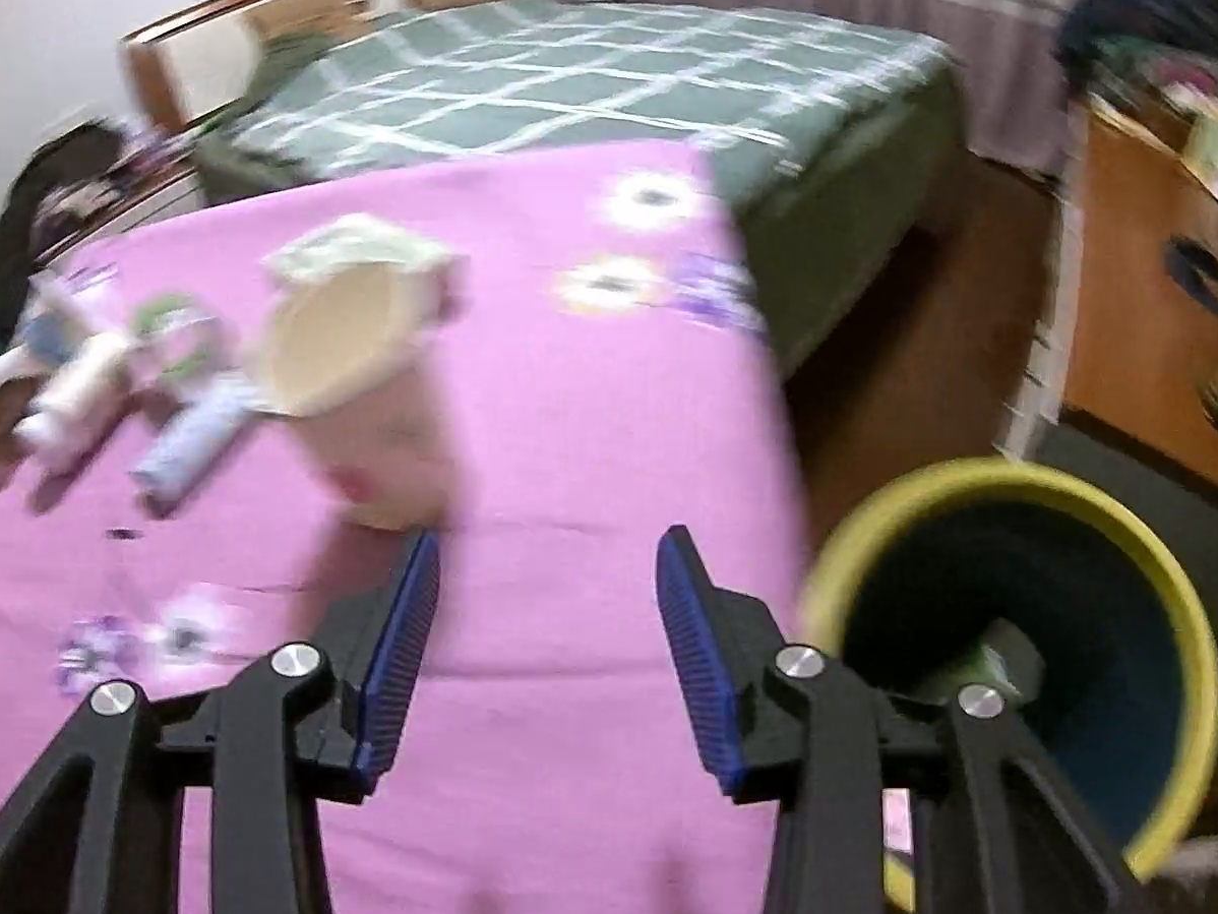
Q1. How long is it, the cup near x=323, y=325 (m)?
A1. About 0.099 metres.

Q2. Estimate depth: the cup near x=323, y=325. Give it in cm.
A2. About 22.1 centimetres.

